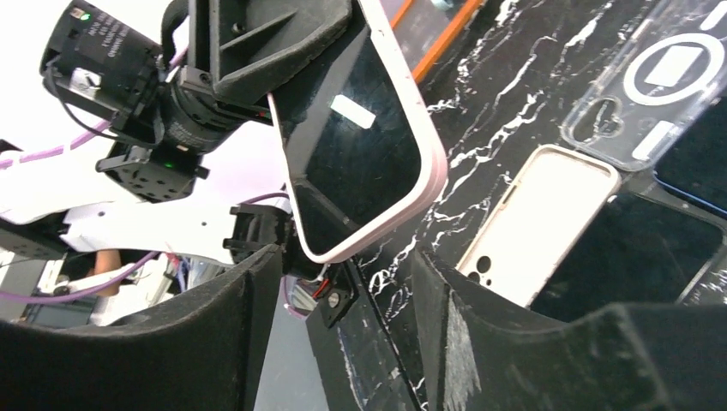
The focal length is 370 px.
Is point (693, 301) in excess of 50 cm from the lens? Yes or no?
No.
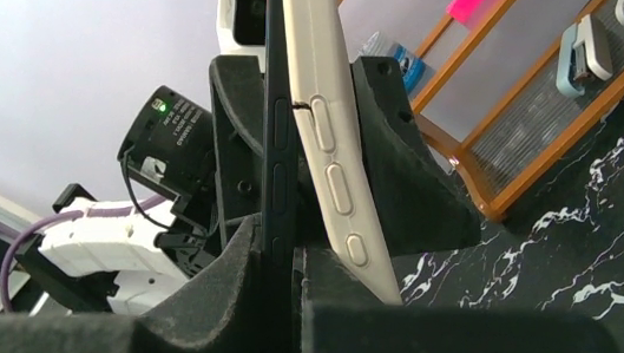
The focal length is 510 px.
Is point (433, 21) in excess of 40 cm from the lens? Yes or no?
Yes.
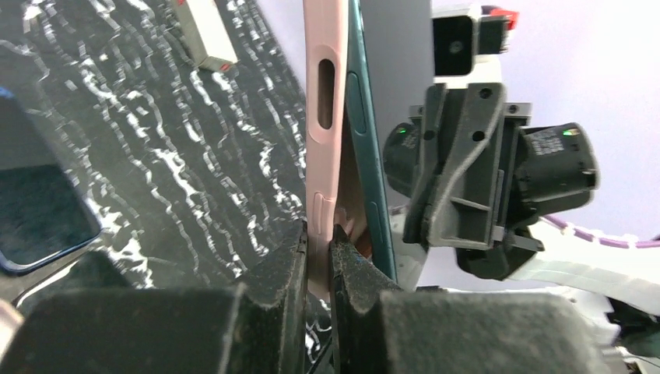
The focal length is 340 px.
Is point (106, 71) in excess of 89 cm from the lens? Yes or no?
No.
